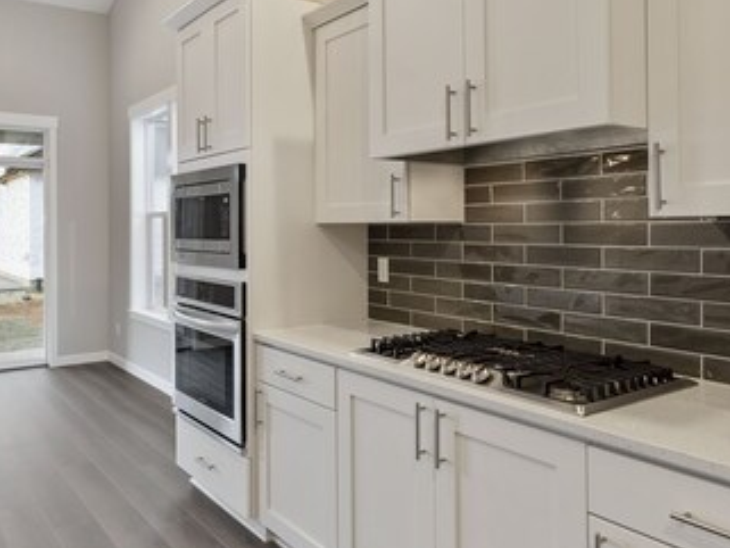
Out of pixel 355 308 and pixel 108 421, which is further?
pixel 108 421

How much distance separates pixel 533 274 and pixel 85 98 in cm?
527

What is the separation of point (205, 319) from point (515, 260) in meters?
1.45

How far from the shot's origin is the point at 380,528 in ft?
7.13

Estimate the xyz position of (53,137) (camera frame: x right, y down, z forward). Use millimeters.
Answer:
(-3030, -1324, 5856)

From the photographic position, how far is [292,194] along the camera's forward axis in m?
2.82

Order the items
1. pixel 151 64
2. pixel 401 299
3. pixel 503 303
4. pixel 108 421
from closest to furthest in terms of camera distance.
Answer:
pixel 503 303 < pixel 401 299 < pixel 108 421 < pixel 151 64

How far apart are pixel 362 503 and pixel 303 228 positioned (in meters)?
1.20

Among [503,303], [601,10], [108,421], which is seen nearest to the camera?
[601,10]

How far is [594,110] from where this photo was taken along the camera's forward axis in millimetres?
1644

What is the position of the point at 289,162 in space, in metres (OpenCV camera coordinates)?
(-0.35, -0.50, 2.81)

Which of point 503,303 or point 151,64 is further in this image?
point 151,64

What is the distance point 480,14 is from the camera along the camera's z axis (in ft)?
6.30

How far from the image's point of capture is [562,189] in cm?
225

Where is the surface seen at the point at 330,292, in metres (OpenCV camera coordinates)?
(-0.17, 0.08, 2.99)

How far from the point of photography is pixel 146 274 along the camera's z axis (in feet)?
18.5

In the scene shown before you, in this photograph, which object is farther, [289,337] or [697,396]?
[289,337]

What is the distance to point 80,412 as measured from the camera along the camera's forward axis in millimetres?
4589

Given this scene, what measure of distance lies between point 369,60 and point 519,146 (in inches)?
25.4

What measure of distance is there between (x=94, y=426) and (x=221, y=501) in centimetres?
172

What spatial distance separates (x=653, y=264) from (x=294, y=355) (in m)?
1.30

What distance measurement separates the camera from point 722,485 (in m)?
1.34

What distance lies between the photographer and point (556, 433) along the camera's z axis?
5.30 feet
